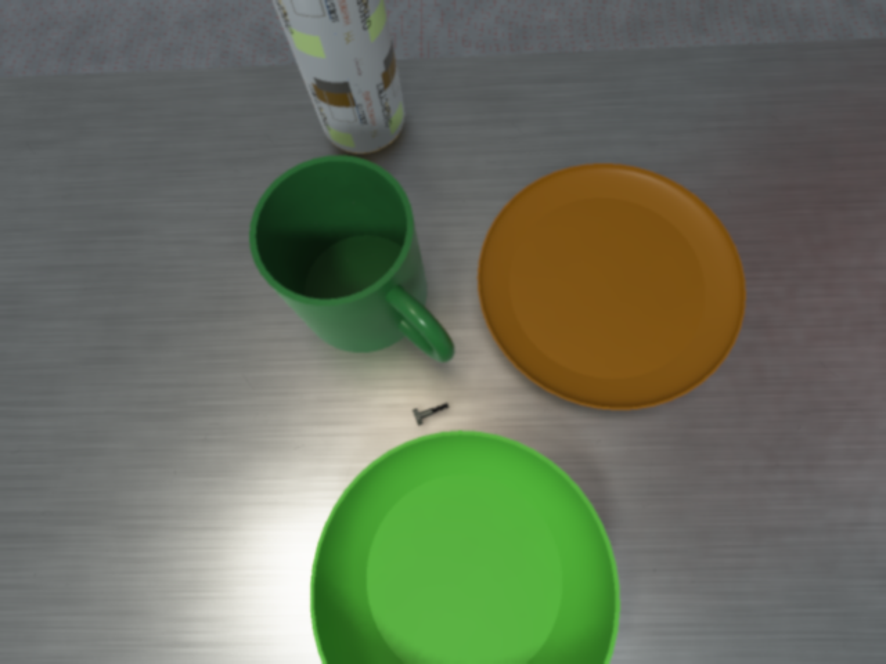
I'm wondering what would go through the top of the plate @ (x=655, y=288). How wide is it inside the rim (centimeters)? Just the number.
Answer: 14.5
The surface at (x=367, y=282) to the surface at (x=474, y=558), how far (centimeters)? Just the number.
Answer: 16.1
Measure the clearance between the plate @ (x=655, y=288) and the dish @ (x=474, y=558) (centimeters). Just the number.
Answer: 4.0
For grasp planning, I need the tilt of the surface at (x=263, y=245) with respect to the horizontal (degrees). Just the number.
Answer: 90
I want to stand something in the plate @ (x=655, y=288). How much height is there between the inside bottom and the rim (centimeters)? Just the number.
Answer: 0.8
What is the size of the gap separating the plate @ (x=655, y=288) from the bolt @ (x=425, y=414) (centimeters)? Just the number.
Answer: 4.0
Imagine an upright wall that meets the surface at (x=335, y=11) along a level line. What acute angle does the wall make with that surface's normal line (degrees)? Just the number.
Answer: 90
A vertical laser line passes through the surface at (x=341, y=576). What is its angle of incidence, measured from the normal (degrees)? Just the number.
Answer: 58
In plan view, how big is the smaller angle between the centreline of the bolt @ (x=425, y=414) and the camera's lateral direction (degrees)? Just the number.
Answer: 21
